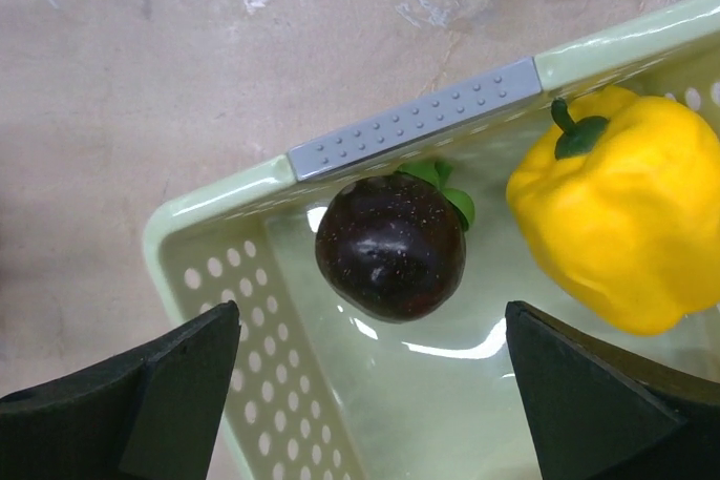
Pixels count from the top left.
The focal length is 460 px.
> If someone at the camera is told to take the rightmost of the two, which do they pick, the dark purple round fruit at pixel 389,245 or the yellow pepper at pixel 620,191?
the yellow pepper
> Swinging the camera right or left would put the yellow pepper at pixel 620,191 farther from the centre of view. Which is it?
left
